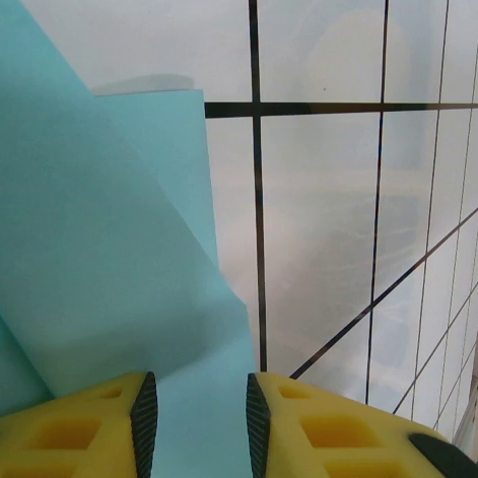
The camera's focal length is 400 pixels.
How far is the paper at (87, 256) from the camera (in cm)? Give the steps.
Real size ≈ 4.3 cm
Endpoints: (2, 316), (168, 200)
Apparent size = sqrt((168 - 2)^2 + (316 - 200)^2) = 203 px
Distance from the camera = focal length * real size / apparent size = 400 * 4.3 / 203 = 8.5 cm
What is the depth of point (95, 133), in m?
0.078
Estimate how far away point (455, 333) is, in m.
0.407
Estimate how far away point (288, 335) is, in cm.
14.9
